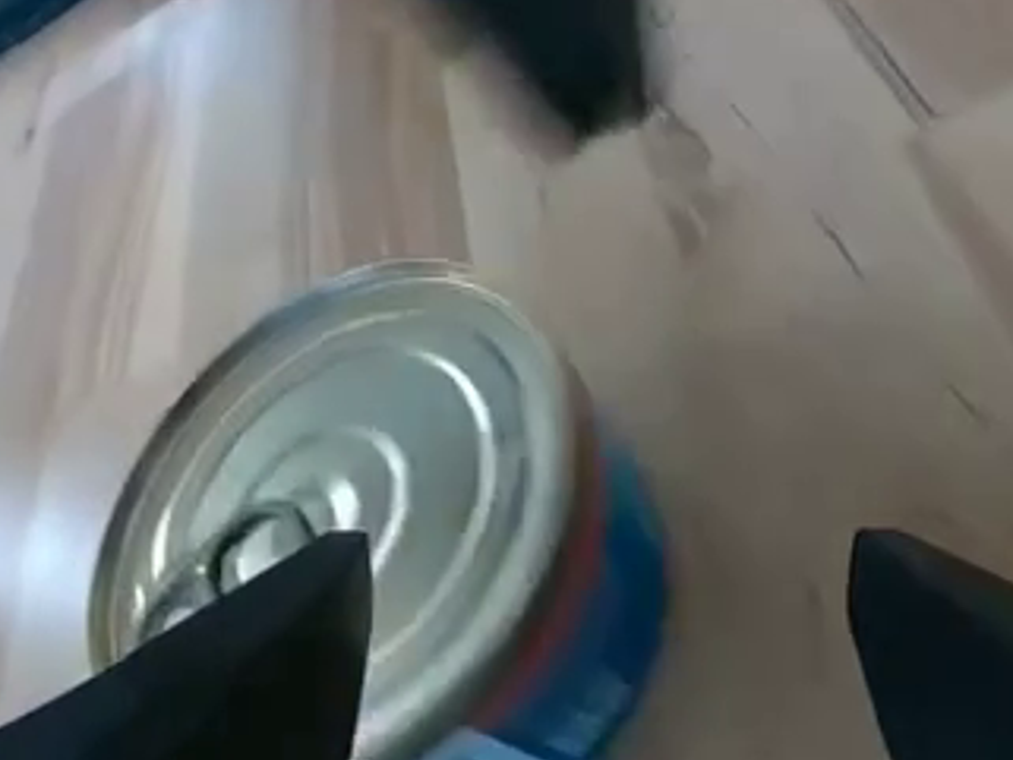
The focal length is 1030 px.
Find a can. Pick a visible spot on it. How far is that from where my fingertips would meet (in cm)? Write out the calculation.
Where the fingertips would meet: at (625, 582), depth ~ 11.0 cm
Can: at (392, 420), depth ~ 14.7 cm
Ahead = object depth - fingertip depth = 14.7 - 11.0 = 3.7 cm
Right of the fingertips ~ -3.0 cm
Down from the fingertips ~ -1.7 cm
Total distance = sqrt(ahead**2 + right**2 + down**2) = sqrt(3.7**2 + (-3.0)**2 + (-1.7)**2) = 5.1 cm
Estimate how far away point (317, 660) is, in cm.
8.6
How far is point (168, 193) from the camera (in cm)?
31.5
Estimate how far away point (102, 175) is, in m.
0.346
